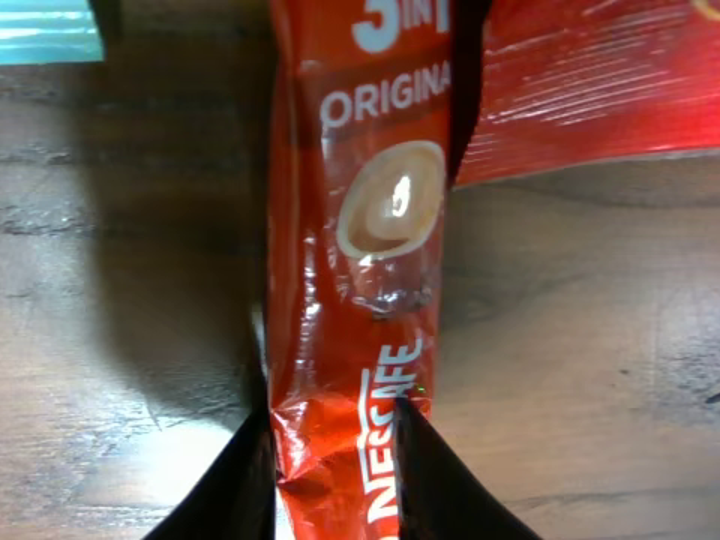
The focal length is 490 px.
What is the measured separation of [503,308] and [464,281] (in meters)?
0.011

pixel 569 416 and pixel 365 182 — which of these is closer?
pixel 365 182

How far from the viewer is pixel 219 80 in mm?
66

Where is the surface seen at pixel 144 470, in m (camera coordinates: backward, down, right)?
(-0.093, 0.040, -0.043)

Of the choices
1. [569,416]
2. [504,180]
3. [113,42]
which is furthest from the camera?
[569,416]

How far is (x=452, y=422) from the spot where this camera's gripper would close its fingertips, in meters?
0.030

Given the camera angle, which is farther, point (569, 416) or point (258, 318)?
point (569, 416)

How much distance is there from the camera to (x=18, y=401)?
80 millimetres

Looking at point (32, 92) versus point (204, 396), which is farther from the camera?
point (204, 396)

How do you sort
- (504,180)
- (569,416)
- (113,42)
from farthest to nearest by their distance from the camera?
(569,416) > (504,180) > (113,42)

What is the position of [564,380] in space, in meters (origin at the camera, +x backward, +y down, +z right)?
(-0.107, 0.023, 0.043)

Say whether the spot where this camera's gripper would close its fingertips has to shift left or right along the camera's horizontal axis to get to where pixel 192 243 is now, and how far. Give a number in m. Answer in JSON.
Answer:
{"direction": "left", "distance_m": 0.018}

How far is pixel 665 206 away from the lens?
3.62 inches

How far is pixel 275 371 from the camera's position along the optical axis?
79 mm

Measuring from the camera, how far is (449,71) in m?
0.068

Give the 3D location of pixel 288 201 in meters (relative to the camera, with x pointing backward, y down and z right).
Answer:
(-0.068, -0.010, -0.010)

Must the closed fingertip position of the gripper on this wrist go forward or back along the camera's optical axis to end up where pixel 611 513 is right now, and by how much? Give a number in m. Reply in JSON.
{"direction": "forward", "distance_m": 0.040}

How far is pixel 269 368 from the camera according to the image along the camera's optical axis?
0.262 ft

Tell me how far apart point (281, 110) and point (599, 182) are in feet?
0.184

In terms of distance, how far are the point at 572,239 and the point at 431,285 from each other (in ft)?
0.098

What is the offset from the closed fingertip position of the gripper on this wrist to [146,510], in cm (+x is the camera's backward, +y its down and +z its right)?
(-0.4, 1.6, -3.7)

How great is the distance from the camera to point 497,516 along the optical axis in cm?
5.8

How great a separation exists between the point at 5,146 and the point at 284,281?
1.69 inches

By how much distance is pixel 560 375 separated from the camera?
106 millimetres

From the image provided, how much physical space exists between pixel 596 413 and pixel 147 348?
97 millimetres

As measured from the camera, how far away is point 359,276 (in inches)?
2.87
